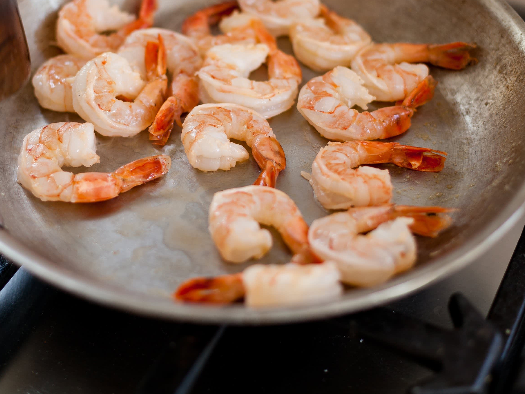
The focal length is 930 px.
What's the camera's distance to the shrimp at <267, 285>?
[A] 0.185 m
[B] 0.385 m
B
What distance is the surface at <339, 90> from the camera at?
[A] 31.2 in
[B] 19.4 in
B
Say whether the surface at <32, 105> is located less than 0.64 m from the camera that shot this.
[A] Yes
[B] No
A
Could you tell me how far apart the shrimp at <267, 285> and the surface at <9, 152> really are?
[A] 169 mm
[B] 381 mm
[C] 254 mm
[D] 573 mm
A
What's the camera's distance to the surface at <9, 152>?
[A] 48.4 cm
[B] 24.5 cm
A
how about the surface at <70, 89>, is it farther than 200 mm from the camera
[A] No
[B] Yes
B
